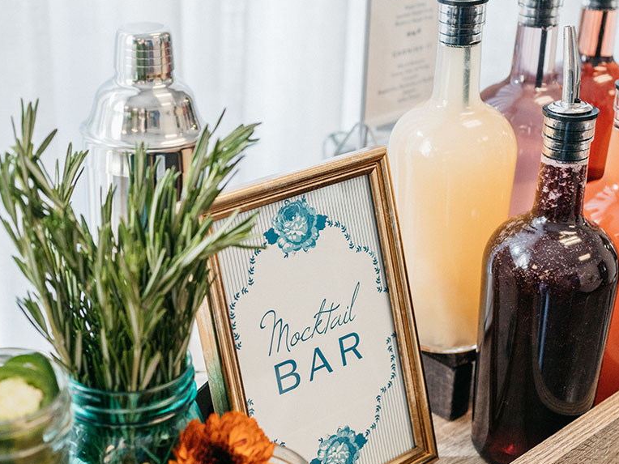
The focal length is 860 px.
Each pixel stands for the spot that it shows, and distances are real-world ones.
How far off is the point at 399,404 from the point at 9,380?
0.29m

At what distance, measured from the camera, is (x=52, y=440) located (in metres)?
0.36

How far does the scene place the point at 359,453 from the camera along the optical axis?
1.81ft

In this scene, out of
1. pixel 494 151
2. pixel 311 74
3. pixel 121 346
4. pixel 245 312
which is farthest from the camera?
pixel 311 74

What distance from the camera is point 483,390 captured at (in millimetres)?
599

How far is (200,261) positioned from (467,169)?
0.25m

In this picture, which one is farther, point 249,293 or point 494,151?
point 494,151

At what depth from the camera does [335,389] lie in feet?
1.77

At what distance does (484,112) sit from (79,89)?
43cm

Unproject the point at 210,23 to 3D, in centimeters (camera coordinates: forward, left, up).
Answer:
(93, 11, 23)

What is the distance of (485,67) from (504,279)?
837mm

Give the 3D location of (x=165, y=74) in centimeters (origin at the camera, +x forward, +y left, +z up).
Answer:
(52, 9, 10)

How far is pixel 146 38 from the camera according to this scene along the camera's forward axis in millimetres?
503

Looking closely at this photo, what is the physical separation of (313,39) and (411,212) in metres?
0.47

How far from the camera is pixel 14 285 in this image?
0.85 metres

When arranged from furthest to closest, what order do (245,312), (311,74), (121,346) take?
(311,74), (245,312), (121,346)

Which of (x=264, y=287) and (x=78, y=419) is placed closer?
(x=78, y=419)

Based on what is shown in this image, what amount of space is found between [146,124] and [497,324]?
0.84 ft

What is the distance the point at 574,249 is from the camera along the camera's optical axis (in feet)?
1.77

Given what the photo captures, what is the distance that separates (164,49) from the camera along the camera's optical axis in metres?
0.51

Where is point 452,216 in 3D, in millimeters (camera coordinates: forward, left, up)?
(600, -97, 11)

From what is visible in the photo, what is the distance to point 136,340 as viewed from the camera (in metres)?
0.38

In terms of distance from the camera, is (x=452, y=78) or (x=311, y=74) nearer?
(x=452, y=78)
